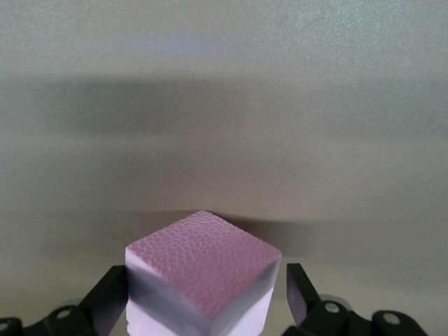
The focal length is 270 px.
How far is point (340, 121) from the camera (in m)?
0.152
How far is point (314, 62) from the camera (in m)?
0.142
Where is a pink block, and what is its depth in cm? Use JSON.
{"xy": [201, 273], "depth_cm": 12.9}
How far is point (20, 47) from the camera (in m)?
0.146
